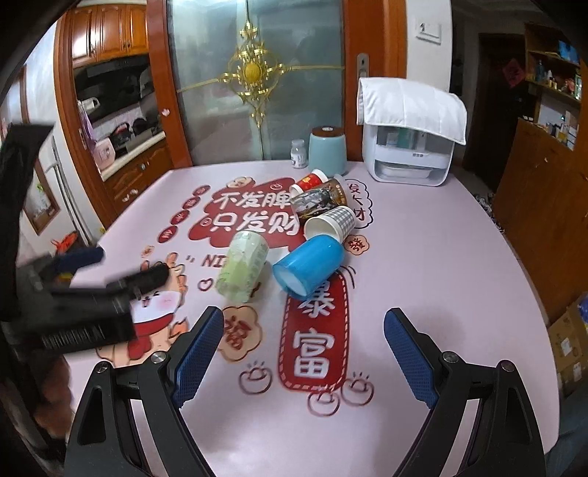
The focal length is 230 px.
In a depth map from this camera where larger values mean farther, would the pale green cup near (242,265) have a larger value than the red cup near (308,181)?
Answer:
No.
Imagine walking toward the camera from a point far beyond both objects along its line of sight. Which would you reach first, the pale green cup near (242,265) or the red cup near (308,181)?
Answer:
The red cup.
